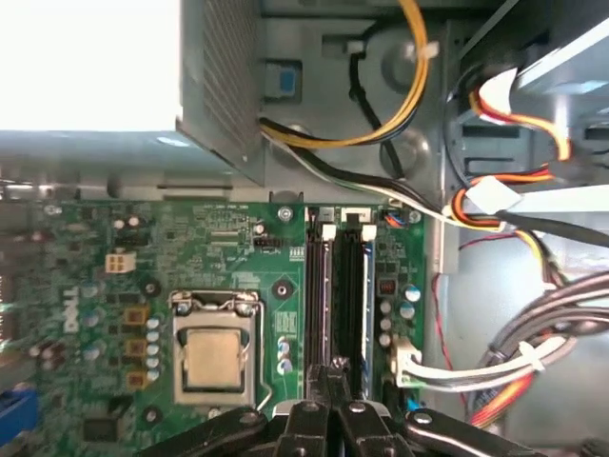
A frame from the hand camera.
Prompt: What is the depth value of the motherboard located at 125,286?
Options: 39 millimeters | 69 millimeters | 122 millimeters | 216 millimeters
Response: 216 millimeters

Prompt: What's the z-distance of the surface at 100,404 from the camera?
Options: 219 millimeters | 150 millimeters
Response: 219 millimeters

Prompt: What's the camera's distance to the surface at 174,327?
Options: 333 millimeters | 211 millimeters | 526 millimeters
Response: 211 millimeters

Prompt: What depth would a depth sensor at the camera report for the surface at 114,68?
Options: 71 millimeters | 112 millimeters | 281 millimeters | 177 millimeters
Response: 71 millimeters

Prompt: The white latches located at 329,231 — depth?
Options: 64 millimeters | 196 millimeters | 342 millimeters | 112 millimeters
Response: 196 millimeters

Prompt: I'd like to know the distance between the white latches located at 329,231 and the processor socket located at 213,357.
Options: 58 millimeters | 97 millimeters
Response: 97 millimeters

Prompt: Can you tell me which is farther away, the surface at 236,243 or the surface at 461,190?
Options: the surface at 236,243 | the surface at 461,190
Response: the surface at 236,243

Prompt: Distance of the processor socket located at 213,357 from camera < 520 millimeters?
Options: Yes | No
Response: Yes

